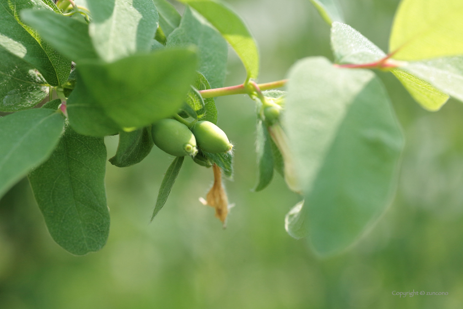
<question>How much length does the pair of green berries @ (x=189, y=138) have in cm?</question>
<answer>1.7 cm</answer>
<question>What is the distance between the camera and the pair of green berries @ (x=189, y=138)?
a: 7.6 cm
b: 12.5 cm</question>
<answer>b</answer>
